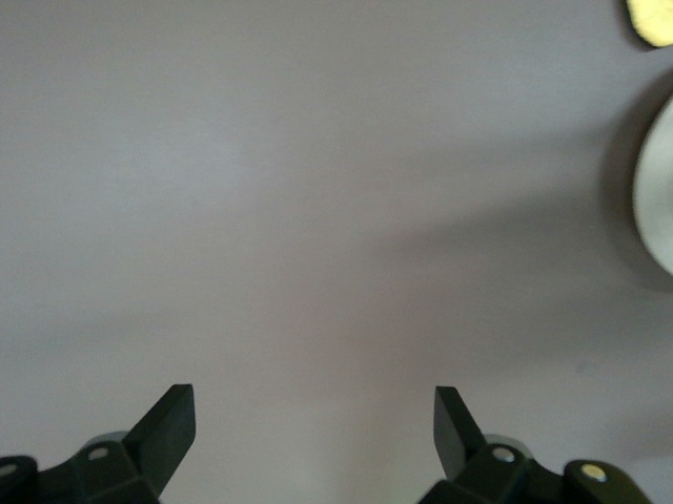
**Depth estimate for the surface at (445, 105), please. I need it in millimeters. No need to be exact. Spell it out.**
Four hundred eighty-nine millimetres

**How far is the surface at (354, 292) from me, looking through this camera? I need it in millimeters. No need to be exact. Spell it out.**
Five hundred forty-two millimetres

**Please compute the straight-line distance between the surface at (354, 292) and the surface at (549, 187). I need it in millimeters. No need to be exact. Spell it out.**
Two hundred eighty-two millimetres

**Distance of the surface at (346, 293) from the lens? I need it in millimeters. No need to be exact. Spell it out.**
Five hundred forty-two millimetres

**Pick the nearer of the surface at (500, 373) and the surface at (455, 99).**
The surface at (455, 99)

